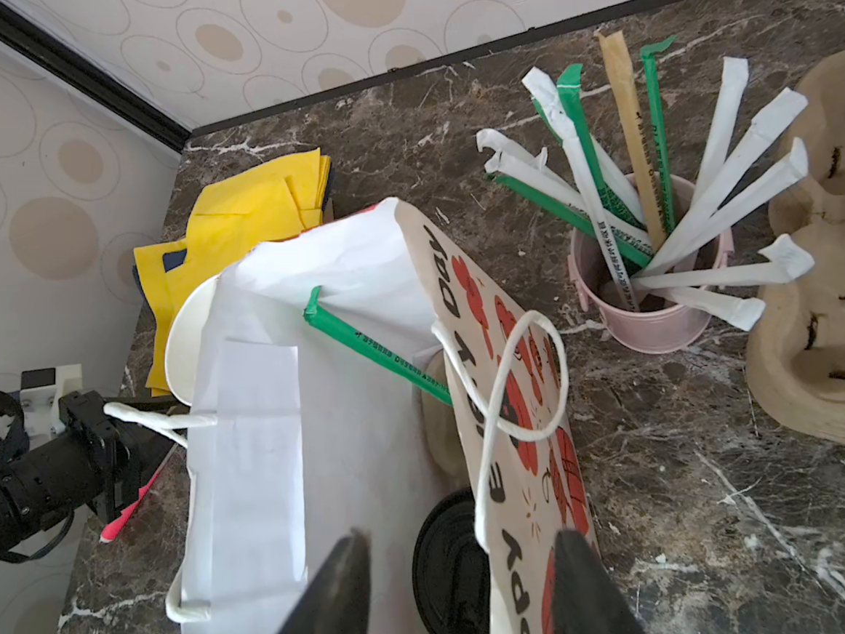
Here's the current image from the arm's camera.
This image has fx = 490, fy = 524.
Relative to the camera, the green straw at [322, 319] sits at a depth of 11.3in.
Compared with the fingertips, the bag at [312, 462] sits off to the side by 3.1in left.
For the fingertips to be even with the bag, the arm must advance 5.1in.
The lateral shift required before the jaws line up with the green straw at [322, 319] is 3.2in left.
